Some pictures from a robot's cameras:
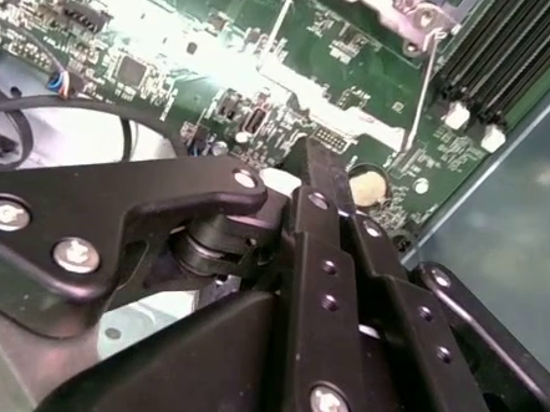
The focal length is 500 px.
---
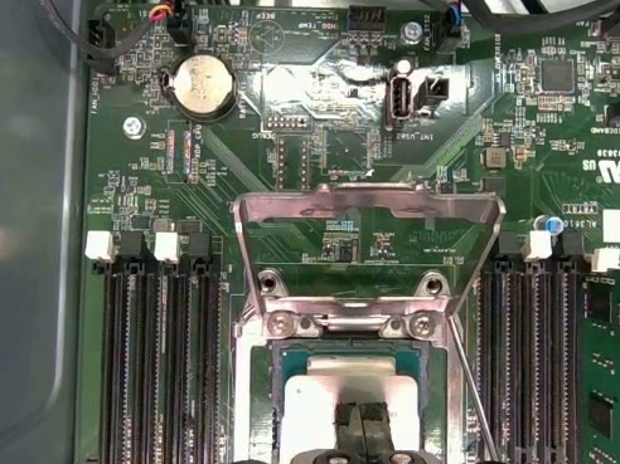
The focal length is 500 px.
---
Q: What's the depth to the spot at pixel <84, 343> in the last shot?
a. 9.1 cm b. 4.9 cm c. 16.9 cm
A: c
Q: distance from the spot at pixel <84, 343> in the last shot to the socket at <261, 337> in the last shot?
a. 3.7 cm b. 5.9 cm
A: b
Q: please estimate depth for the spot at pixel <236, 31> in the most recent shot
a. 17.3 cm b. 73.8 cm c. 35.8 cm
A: a
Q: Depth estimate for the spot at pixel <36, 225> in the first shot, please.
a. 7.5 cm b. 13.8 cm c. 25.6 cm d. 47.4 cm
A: a
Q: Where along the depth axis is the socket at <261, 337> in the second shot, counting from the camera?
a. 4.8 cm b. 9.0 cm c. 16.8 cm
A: c
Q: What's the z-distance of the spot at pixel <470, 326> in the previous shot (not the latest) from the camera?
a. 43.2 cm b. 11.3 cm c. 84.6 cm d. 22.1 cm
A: b
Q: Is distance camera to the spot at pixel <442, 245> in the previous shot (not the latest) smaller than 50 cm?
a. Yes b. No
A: a
